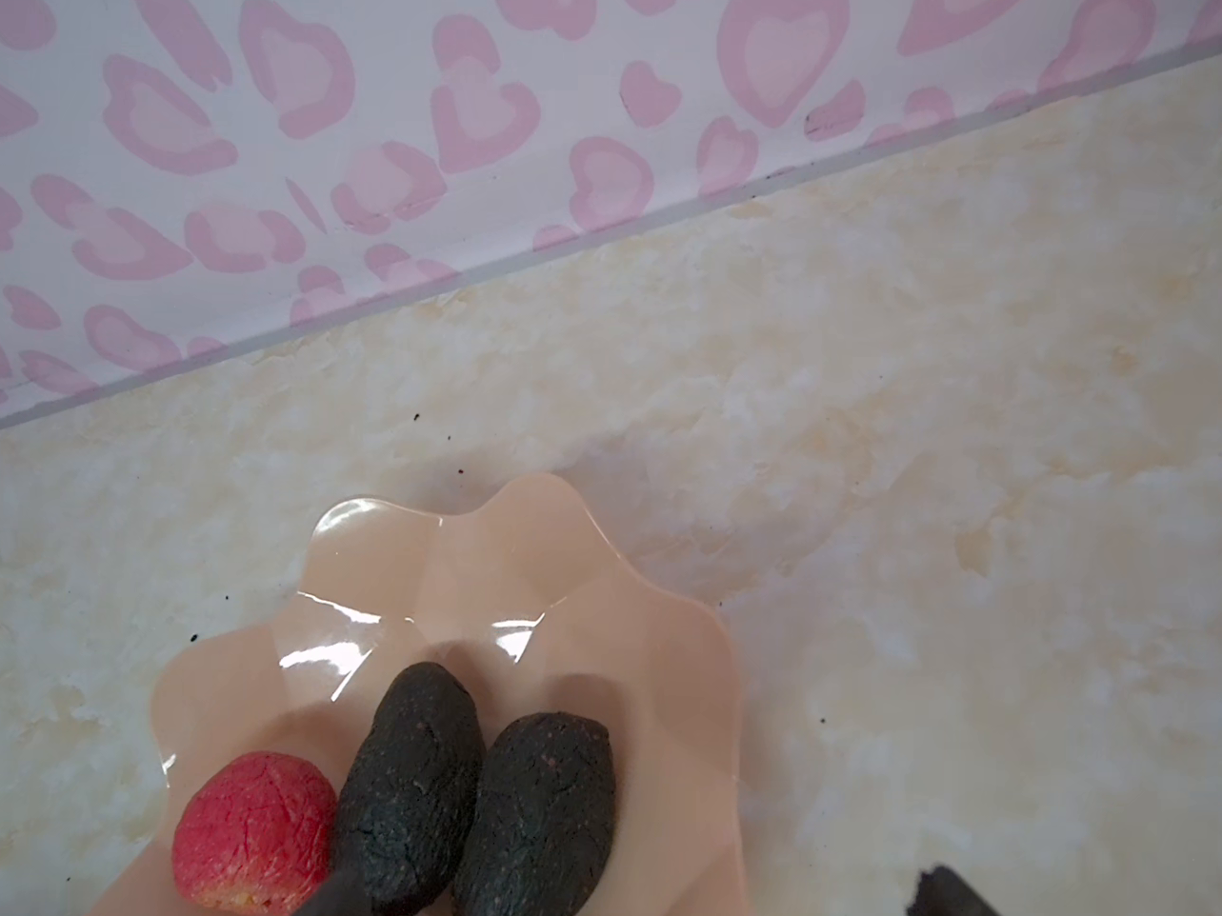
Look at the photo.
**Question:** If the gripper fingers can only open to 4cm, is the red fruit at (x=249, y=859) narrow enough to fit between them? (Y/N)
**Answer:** N

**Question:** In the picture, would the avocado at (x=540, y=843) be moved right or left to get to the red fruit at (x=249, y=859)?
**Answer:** left

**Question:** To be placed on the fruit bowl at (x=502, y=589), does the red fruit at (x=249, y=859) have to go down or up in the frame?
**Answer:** up

